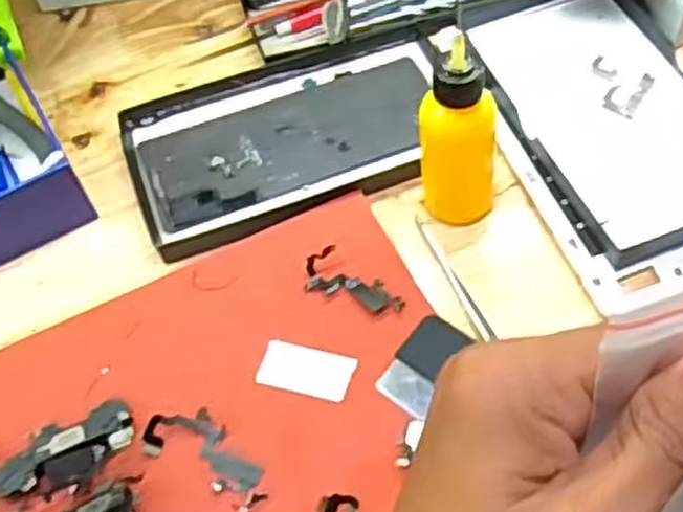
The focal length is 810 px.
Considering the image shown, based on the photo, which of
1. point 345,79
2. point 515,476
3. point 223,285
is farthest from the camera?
point 345,79

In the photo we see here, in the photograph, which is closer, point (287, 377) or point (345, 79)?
point (287, 377)

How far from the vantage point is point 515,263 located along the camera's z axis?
0.38 metres

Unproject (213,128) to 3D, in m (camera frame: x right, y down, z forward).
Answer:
(-0.068, -0.069, 0.445)

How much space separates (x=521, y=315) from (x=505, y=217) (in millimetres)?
57

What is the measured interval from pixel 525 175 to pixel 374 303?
107 millimetres

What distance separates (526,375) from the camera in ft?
0.62

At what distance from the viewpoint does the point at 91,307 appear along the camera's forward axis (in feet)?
1.28

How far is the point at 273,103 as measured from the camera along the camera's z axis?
453mm

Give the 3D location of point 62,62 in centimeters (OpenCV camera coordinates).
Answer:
(-16.0, -11.3, 48.9)

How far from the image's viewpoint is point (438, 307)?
369 mm

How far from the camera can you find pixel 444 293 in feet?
1.23

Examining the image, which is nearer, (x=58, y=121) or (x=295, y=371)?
(x=295, y=371)

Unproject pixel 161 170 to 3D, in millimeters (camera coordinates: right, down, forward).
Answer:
(-91, -45, 431)

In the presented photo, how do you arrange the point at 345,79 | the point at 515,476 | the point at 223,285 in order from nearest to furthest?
the point at 515,476 < the point at 223,285 < the point at 345,79

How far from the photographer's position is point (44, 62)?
49.0 centimetres

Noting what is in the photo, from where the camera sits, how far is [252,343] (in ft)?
1.21

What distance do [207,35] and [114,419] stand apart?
0.24m

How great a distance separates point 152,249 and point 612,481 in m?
0.28

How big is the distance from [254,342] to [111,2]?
0.862ft

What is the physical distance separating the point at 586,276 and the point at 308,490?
0.16 m

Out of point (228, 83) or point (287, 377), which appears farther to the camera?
point (228, 83)

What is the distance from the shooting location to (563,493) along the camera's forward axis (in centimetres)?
18.2
